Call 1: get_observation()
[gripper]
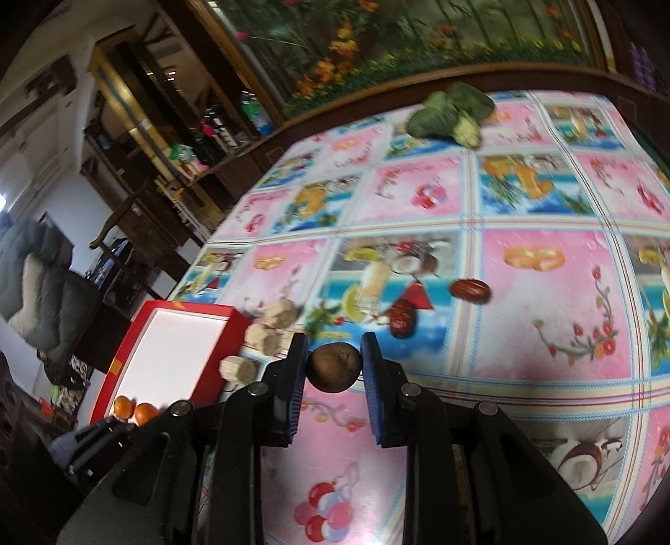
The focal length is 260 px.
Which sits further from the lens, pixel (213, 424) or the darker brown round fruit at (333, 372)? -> darker brown round fruit at (333, 372)
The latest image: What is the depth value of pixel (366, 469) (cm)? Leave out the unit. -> 12.4
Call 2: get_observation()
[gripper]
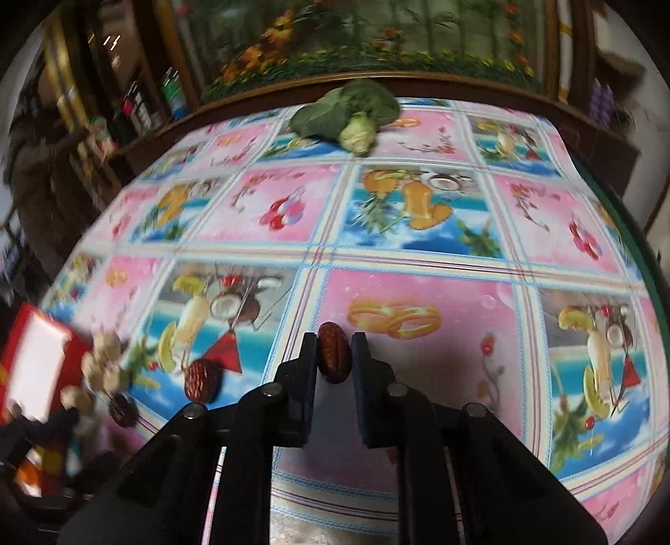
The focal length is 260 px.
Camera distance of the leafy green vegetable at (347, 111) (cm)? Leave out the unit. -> 25.1
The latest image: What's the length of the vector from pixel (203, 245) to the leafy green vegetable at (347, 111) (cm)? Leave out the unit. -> 21.3
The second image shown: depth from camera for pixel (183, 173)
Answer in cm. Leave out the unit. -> 35.2
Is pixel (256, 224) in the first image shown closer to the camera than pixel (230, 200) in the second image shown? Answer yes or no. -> no
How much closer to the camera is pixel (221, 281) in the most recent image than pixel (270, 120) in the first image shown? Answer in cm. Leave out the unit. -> 108.9
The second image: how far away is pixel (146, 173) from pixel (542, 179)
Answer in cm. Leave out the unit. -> 66.2
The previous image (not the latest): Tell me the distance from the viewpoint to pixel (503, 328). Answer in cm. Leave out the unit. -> 14.0
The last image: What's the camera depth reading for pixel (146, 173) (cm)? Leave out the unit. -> 39.4
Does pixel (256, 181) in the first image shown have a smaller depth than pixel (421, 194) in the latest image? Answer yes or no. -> no
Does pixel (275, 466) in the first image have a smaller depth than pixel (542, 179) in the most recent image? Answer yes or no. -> yes
